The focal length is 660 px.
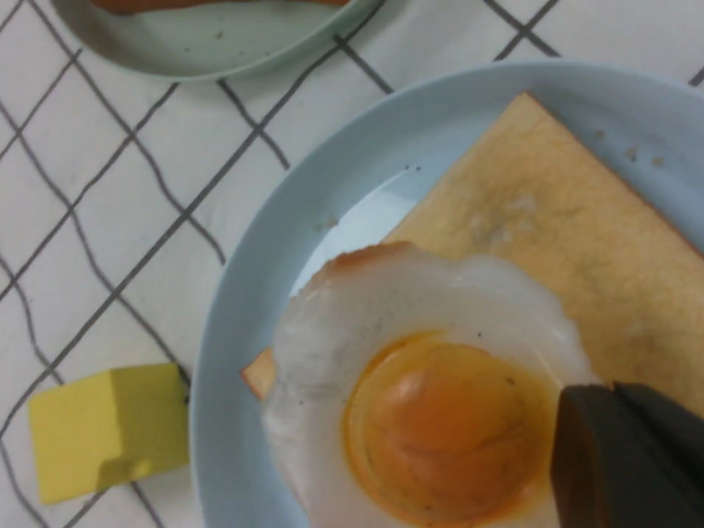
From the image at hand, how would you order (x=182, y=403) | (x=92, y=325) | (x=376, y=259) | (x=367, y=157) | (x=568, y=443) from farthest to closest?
(x=92, y=325), (x=182, y=403), (x=367, y=157), (x=376, y=259), (x=568, y=443)

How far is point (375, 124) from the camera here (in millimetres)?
210

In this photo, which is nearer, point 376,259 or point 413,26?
point 376,259

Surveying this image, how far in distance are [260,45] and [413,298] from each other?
152mm

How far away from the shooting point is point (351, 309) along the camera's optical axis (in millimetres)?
127

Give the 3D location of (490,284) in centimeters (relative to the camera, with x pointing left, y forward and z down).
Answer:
(-2.6, 12.4, 0.4)

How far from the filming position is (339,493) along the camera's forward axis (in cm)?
12.7

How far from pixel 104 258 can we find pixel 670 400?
219mm

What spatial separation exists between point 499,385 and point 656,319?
0.06 meters

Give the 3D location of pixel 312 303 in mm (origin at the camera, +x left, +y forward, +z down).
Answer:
(8, 129, 8)

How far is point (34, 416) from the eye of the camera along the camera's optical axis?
0.22 m

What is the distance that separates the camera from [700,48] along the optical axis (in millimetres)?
188

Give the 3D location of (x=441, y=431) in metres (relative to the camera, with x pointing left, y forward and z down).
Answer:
(-0.016, 0.118, 0.030)

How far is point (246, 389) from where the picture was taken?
8.76 inches

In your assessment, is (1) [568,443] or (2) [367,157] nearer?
(1) [568,443]

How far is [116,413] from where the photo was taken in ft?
0.68

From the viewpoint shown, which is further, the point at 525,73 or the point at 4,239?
the point at 4,239

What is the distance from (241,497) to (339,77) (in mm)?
142

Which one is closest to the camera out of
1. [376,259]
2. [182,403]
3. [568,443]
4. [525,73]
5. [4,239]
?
[568,443]

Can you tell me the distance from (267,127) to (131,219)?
0.221ft

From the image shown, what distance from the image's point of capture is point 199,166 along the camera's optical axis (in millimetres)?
247

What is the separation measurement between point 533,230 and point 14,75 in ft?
0.79

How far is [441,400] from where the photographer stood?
119 millimetres
